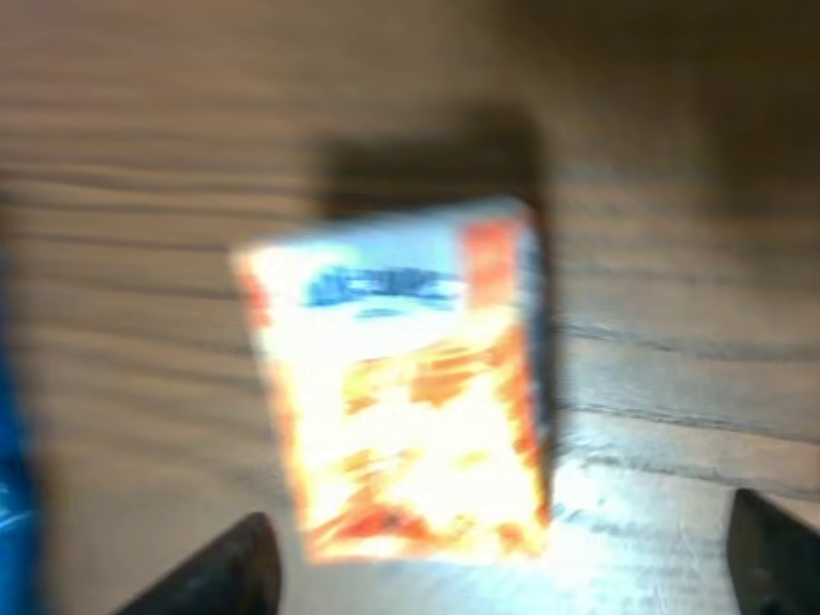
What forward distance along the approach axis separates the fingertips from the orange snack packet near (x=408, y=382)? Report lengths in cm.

2.7

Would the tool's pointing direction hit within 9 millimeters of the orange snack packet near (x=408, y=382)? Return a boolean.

False

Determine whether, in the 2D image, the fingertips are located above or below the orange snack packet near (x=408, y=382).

Below

